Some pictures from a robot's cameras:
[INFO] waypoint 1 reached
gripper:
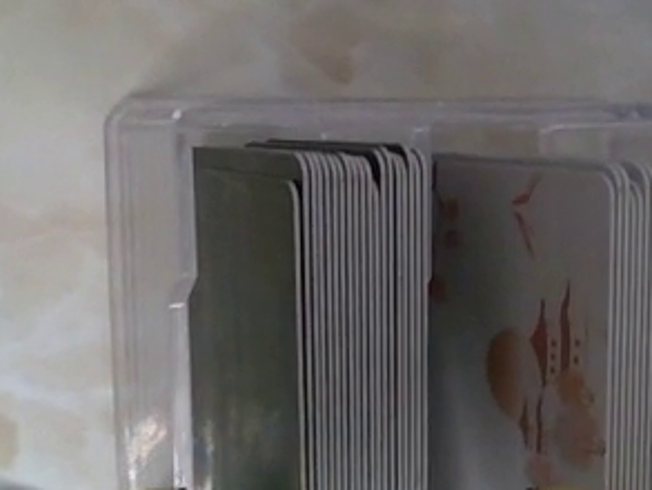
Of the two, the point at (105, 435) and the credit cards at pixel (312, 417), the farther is the point at (105, 435).
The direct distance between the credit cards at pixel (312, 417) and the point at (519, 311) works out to 1.2 inches.
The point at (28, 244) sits 6.6 inches from the camera.
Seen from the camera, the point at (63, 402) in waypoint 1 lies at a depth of 6.8 inches.
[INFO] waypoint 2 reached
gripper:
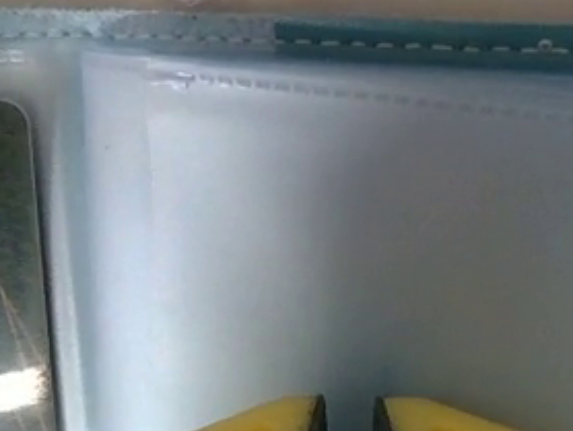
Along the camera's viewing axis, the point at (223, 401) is 4.1 inches out.
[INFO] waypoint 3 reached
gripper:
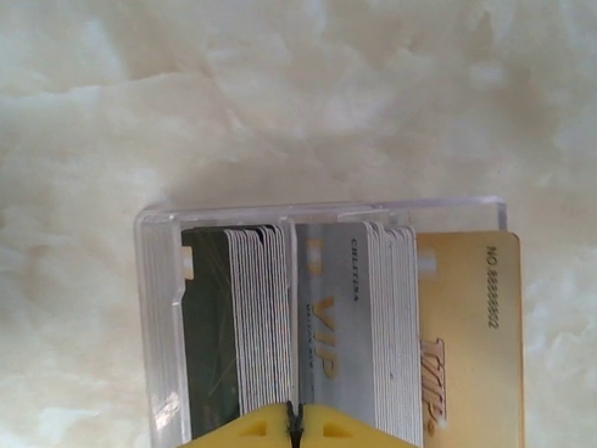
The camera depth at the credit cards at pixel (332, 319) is 5.7 inches.
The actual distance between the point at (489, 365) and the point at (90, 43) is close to 7.2 inches.
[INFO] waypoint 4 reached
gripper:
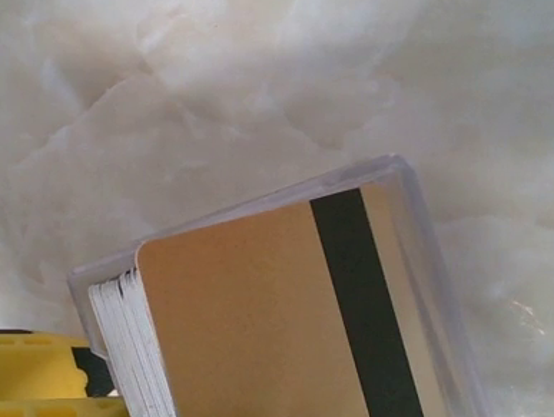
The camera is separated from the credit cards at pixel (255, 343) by 4.0 inches.
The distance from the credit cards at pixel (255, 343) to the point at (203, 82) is 3.8 inches.
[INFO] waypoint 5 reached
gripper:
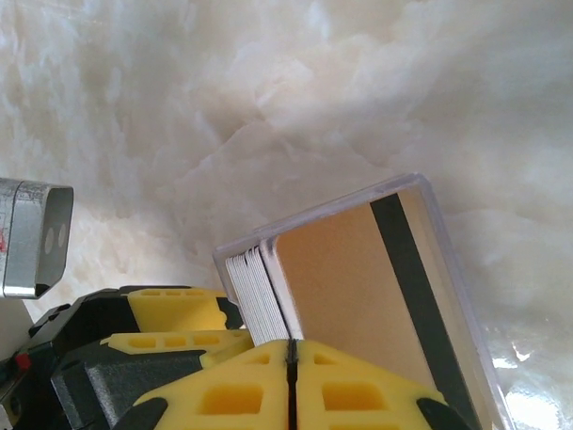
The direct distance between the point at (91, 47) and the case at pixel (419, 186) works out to 9.5 inches.
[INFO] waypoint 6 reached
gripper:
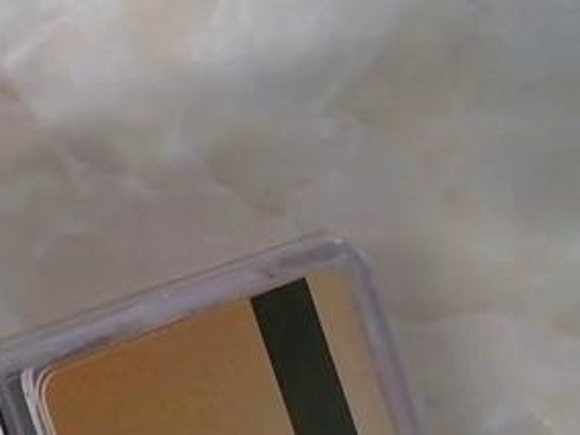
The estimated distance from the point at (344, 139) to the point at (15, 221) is 3.1 inches.
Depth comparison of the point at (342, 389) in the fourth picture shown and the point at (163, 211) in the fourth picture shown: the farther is the point at (163, 211) in the fourth picture shown.
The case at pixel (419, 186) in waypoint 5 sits 5.8 inches from the camera.
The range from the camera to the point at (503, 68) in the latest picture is 5.6 inches.
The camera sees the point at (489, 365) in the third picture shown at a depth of 5.7 inches.
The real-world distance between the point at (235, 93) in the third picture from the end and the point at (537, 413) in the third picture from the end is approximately 4.6 inches.
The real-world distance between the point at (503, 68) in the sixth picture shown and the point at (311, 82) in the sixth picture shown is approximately 1.3 inches.
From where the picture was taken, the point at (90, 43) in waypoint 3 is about 7.3 inches away.
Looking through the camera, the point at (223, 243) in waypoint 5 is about 8.6 inches away.
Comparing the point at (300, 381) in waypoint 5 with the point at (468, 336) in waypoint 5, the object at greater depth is the point at (468, 336) in waypoint 5.
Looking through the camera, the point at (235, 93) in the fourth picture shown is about 6.7 inches away.
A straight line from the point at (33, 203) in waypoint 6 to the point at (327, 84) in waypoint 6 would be 2.8 inches long.
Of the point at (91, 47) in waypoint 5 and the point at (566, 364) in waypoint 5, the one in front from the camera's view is the point at (566, 364) in waypoint 5.
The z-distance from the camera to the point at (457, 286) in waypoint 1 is 5.2 inches.
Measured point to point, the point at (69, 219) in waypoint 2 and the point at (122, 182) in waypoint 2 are 0.4 inches apart.
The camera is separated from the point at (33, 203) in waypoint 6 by 7.0 inches.
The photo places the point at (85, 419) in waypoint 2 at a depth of 4.4 inches.
